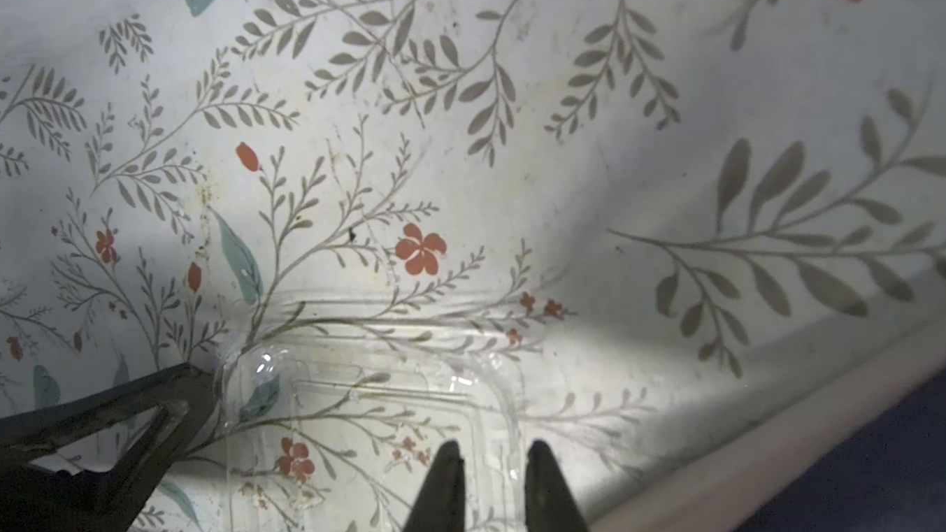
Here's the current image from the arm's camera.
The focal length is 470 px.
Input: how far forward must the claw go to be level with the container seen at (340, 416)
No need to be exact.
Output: 4 centimeters
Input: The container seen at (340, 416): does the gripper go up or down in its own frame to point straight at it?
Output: Down
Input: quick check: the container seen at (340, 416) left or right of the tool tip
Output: Left
